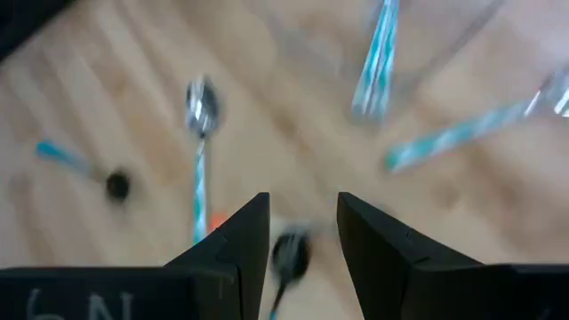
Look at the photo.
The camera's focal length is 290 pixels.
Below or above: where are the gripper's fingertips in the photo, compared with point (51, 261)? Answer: above
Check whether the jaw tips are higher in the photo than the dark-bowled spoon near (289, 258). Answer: yes
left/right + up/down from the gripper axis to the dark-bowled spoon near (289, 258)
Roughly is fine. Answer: left by 1 cm, down by 12 cm
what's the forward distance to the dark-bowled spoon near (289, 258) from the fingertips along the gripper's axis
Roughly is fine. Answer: approx. 11 cm
